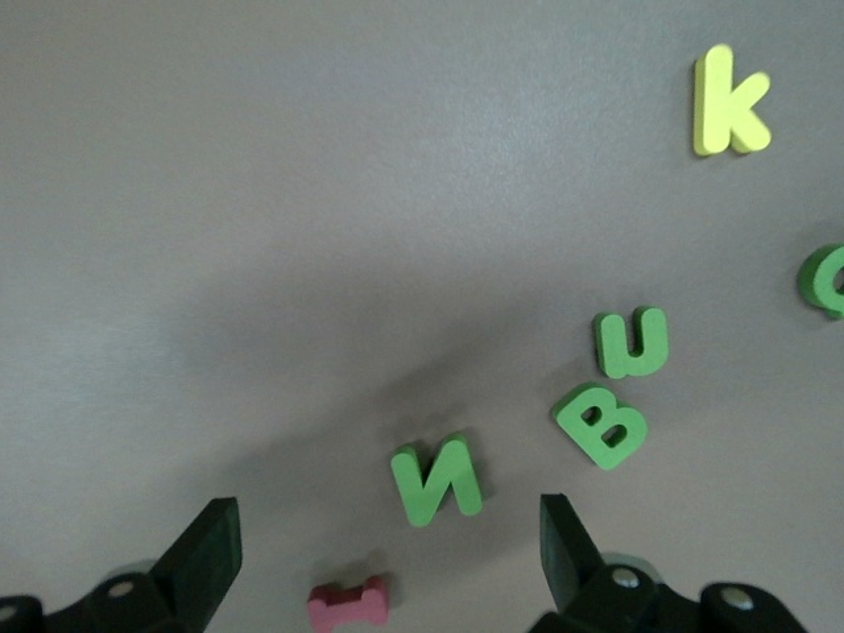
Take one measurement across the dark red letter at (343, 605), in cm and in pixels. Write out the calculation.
Actual size ~ 3.4 cm
Endpoints: (307, 611), (389, 598)
Apparent size = sqrt((389 - 307)**2 + (611 - 598)**2) = 83 px
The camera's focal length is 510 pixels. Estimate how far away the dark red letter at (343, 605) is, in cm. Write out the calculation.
Depth = focal length * actual size / apparent size = 510 * 3.4 / 83 = 20.9 cm
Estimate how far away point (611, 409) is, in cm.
18.7
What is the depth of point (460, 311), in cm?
19.0
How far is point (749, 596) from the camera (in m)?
0.094
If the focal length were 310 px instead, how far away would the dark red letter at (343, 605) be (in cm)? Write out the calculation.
Depth = focal length * actual size / apparent size = 310 * 3.4 / 83 = 12.7 cm
